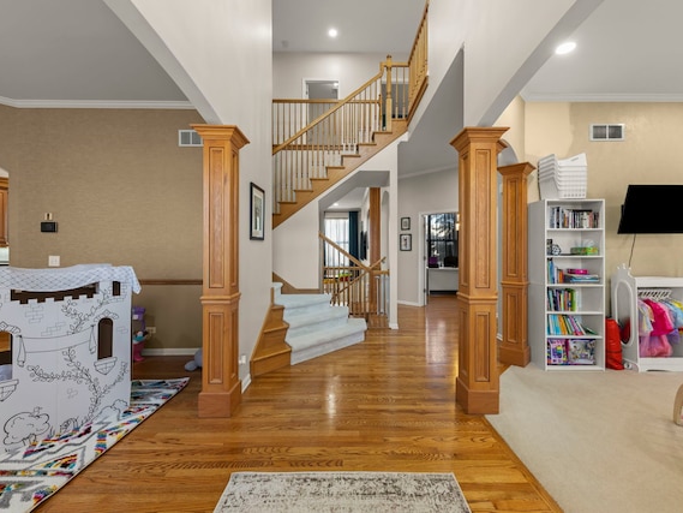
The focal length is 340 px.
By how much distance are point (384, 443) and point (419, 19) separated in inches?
273

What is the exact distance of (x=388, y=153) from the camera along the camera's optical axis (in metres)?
5.61

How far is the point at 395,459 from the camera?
2064 millimetres

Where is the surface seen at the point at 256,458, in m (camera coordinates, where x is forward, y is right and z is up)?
(2.10, -0.53, -1.25)

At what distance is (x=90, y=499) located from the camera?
1777mm

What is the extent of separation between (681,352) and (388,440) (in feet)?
12.1

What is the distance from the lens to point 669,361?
11.6 feet

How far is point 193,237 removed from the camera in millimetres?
4235

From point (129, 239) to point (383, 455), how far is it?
385cm

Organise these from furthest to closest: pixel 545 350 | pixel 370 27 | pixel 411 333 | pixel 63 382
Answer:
pixel 370 27 > pixel 411 333 > pixel 545 350 > pixel 63 382

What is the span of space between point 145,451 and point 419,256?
660cm

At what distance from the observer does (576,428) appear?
2.42 metres

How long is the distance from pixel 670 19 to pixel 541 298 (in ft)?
8.65

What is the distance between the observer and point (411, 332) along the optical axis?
17.3ft

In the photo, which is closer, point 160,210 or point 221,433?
point 221,433

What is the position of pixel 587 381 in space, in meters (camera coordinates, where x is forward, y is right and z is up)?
(3.30, 2.46, -1.25)

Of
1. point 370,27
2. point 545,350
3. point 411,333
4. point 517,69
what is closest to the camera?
point 517,69

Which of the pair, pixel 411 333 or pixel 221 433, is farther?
pixel 411 333

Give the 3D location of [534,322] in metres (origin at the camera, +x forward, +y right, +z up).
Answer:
(3.83, 2.24, -0.76)

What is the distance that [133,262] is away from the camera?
166 inches

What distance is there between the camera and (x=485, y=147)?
2.66 meters

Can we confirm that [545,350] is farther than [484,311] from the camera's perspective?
Yes

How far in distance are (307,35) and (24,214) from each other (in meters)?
5.52
